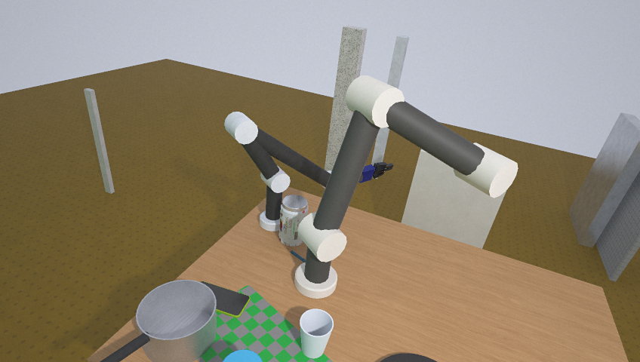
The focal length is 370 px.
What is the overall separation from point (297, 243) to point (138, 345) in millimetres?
553

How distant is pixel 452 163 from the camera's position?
845 millimetres

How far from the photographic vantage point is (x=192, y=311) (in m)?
0.942

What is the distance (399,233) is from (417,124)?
1.972ft

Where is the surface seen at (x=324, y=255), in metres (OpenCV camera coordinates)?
(0.013, 0.192, 0.957)

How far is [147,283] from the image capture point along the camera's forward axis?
206.1cm

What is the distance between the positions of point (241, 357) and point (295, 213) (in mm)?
505

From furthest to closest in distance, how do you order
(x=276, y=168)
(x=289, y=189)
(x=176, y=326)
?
1. (x=289, y=189)
2. (x=276, y=168)
3. (x=176, y=326)

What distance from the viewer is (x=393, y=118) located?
2.720 feet

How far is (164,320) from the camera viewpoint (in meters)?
0.910

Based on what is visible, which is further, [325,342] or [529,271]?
[529,271]

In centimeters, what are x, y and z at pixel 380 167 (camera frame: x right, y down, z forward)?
(24.1, -5.6, 149.0)

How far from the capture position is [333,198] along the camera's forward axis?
91.5cm

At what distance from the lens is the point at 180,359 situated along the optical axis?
808 millimetres

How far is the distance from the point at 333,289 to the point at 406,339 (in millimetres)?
230

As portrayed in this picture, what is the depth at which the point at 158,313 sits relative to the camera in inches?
35.99

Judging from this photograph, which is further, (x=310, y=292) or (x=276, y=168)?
(x=276, y=168)

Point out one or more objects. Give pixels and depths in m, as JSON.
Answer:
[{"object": "cup", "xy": [318, 327], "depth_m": 0.898}, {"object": "pot", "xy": [173, 320], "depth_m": 0.913}, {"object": "jar", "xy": [292, 219], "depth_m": 1.146}]
